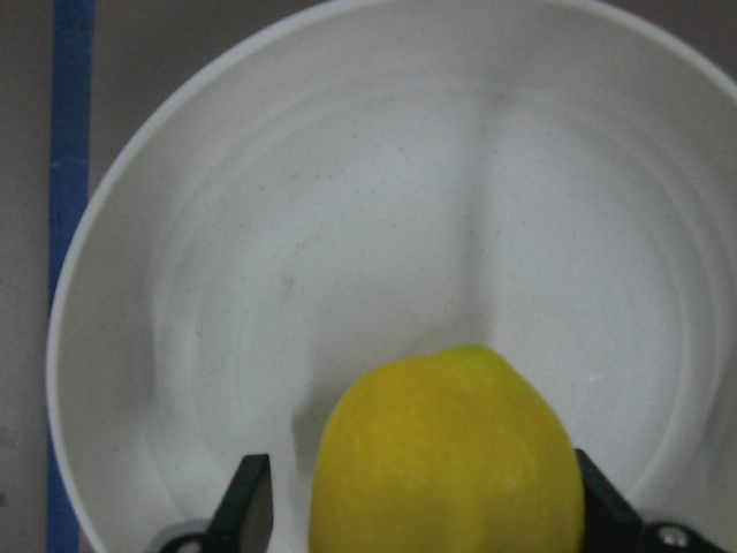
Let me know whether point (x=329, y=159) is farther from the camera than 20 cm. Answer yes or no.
no
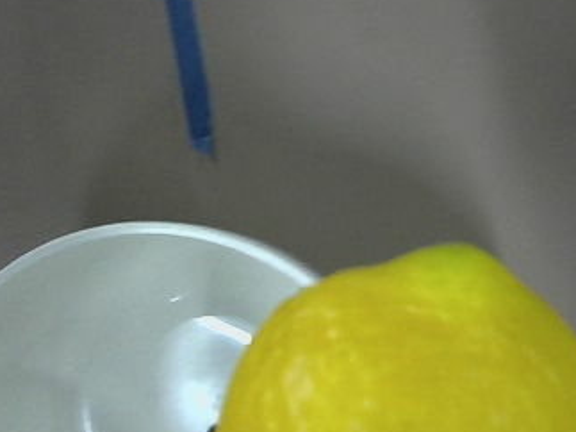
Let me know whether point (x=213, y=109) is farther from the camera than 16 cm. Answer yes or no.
yes
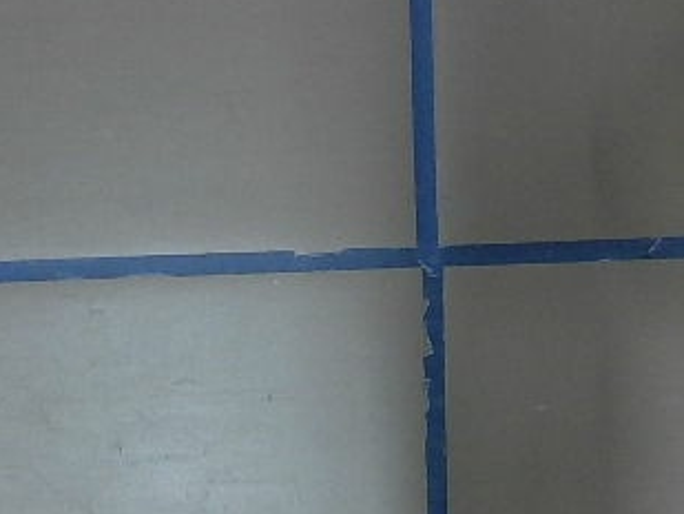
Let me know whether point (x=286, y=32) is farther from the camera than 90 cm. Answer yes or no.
no
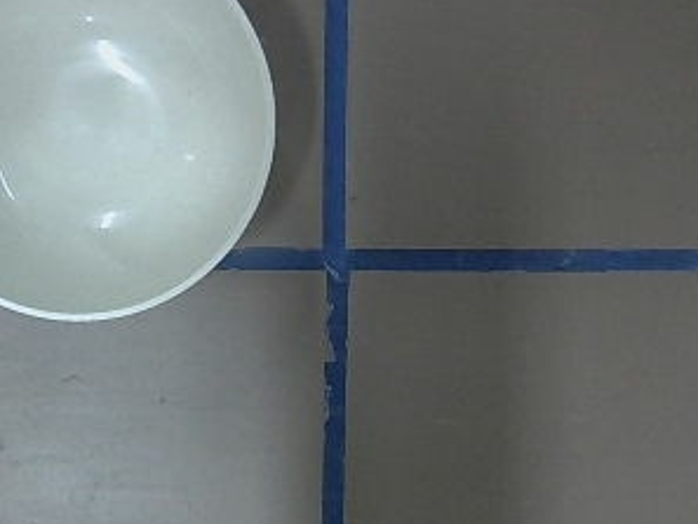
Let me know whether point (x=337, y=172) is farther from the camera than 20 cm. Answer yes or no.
yes
